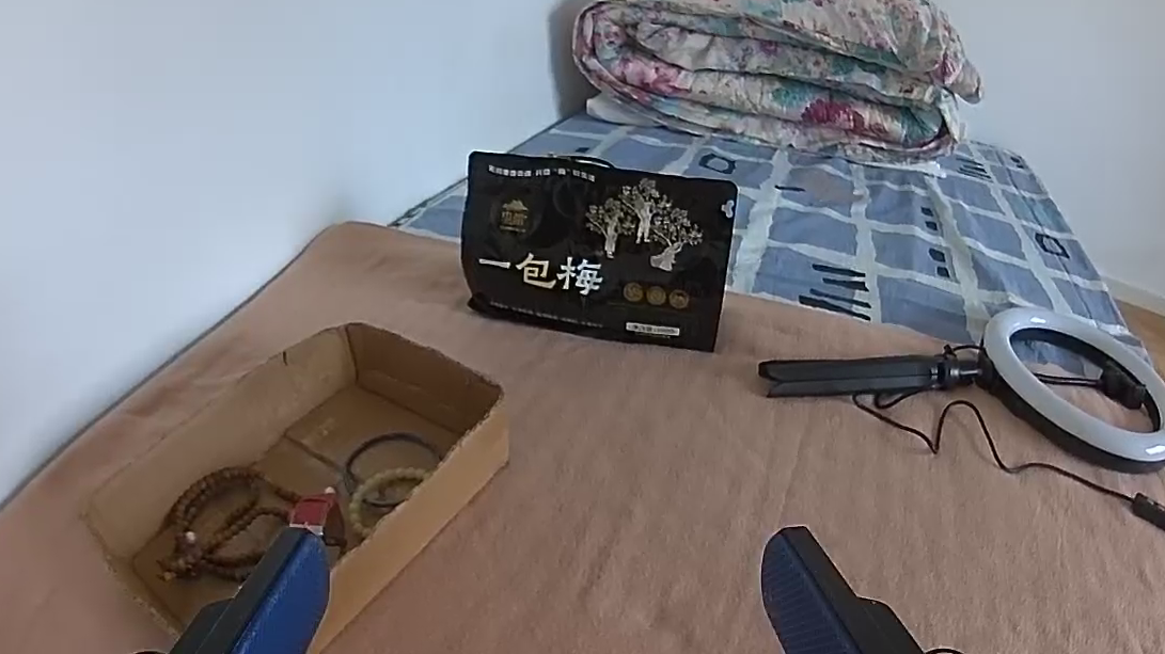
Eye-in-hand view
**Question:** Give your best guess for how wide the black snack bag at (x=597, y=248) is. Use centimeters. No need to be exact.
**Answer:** 15 cm.

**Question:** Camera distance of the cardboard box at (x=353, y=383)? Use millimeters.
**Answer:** 528 mm.

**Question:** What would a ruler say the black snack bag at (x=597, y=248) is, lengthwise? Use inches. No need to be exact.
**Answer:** 9 in.

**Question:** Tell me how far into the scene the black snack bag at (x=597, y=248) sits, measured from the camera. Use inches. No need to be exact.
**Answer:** 22 in.

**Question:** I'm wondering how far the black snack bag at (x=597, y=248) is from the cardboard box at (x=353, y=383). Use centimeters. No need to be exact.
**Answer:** 24 cm.

